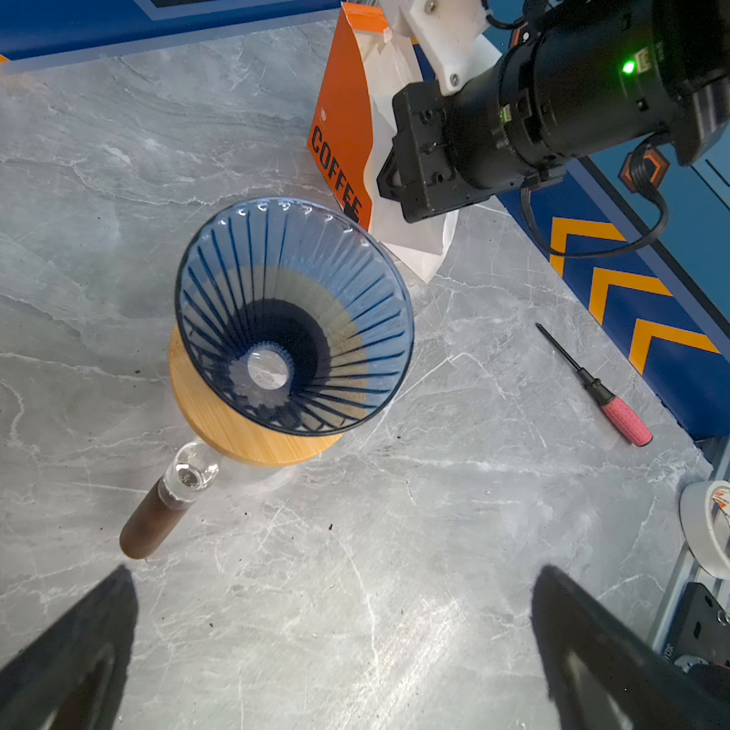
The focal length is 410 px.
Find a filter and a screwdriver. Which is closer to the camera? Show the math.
Filter: at (293, 308), depth ≈ 21.0 cm
Screwdriver: at (622, 417), depth ≈ 43.9 cm
Depths: 21.0 < 43.9
Closer: filter
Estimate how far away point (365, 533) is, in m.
0.32
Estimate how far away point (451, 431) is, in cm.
37.4
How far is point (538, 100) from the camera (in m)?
0.19
